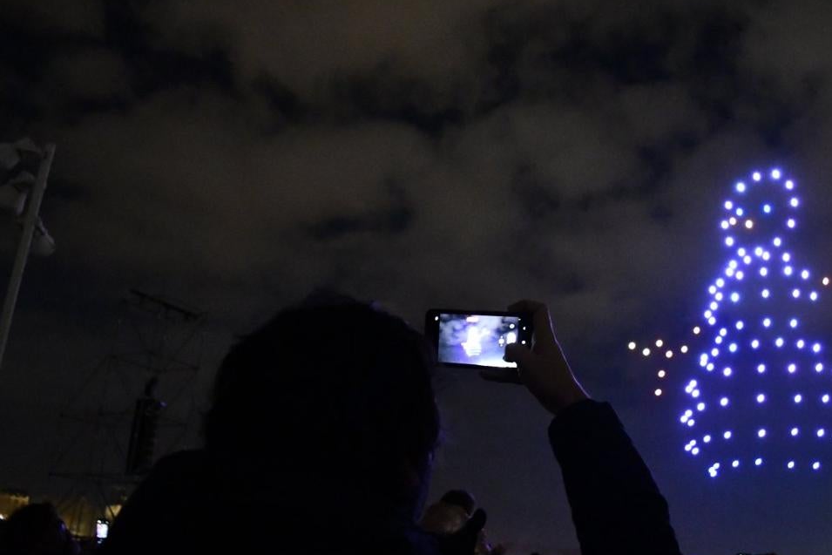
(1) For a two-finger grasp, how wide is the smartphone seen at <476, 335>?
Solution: 8 cm.
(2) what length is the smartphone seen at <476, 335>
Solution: 14 cm.
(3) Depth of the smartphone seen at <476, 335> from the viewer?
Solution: 131 cm.
